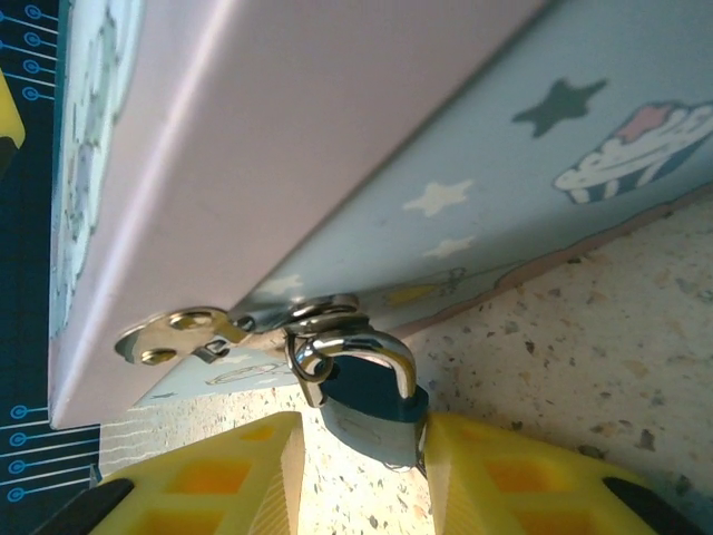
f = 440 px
Question: Horizontally in the photo, is the path from the silver hasp at (184,326) to the light-blue Cinnamoroll tin at (291,146) to the right or to the left?
Answer: right

Question: Can you tell me if the padlock at (370,399) is right or left of the silver hasp at (184,326) in this shot?
Answer: right

Question: Thinking about the light-blue Cinnamoroll tin at (291,146), would the silver hasp at (184,326) need to go farther away from the camera or closer to the camera to end up in the same spot?
Answer: closer

Question: With the camera as the reference point, is the padlock at (370,399) farther or closer than the silver hasp at (184,326)?
Answer: farther

Question: For the padlock at (370,399) to reach the light-blue Cinnamoroll tin at (291,146), which vertical direction in the image does it need to move?
Answer: up

